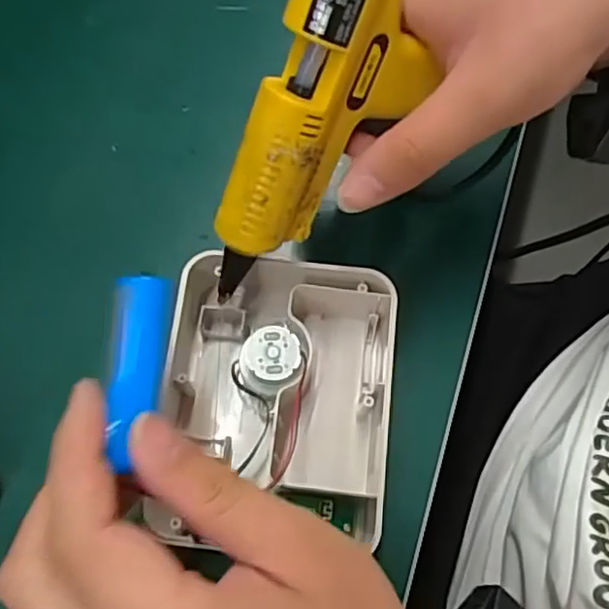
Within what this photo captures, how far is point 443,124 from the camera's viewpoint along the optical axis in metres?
0.233

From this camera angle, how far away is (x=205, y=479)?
0.654ft

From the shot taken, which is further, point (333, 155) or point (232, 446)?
point (232, 446)

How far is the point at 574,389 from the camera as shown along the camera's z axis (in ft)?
1.289

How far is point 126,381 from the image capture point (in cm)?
20.9

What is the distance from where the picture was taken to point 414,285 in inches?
13.01

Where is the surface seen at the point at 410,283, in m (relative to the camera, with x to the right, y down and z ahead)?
(0.056, -0.011, 0.331)

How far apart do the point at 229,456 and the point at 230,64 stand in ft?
0.775

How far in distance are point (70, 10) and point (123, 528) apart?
34.4 cm

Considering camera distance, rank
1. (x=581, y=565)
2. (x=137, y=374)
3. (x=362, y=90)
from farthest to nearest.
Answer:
(x=581, y=565) > (x=362, y=90) > (x=137, y=374)

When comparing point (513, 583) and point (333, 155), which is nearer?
point (333, 155)

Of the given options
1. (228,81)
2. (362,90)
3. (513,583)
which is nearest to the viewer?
(362,90)

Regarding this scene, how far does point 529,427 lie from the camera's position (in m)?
0.395

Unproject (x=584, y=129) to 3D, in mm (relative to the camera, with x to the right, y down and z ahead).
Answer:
(122, -76, 275)

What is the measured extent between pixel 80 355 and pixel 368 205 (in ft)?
0.613

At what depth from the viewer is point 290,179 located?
24.2 centimetres

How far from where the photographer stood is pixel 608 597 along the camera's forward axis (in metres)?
0.291

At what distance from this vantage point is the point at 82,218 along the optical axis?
0.358 meters

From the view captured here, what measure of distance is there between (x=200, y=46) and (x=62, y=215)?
135 millimetres

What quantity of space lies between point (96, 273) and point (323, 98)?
187 millimetres

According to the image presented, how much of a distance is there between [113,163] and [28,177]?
0.051 meters

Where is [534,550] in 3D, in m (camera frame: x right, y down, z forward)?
(0.125, 0.134, 0.343)

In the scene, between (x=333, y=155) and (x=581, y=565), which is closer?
(x=333, y=155)
